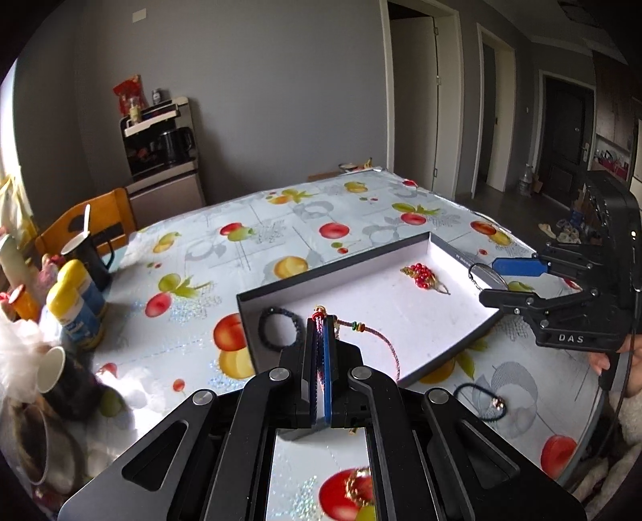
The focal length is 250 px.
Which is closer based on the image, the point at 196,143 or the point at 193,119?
the point at 193,119

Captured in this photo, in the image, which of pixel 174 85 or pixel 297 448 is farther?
pixel 174 85

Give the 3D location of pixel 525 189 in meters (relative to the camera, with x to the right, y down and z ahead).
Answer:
(2.857, -1.061, 2.457)

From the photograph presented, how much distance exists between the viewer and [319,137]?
54.85 inches

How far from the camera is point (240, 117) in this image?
114.2 cm

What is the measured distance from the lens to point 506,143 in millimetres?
2189

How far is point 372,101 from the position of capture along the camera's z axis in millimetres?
1374

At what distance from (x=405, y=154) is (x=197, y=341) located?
2290mm

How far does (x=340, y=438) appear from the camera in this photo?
6.91 inches

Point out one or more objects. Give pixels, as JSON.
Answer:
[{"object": "pink cord bracelet", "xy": [387, 347]}]

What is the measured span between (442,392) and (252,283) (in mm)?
315

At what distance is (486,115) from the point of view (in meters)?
2.126

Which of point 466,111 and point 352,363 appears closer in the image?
point 352,363

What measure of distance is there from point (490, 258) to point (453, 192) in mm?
2232

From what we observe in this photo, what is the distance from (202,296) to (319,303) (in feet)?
0.578

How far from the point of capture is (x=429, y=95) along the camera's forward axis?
1756 millimetres

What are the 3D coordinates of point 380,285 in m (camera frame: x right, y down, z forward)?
(0.079, 0.027, 0.322)

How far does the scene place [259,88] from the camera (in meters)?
1.086
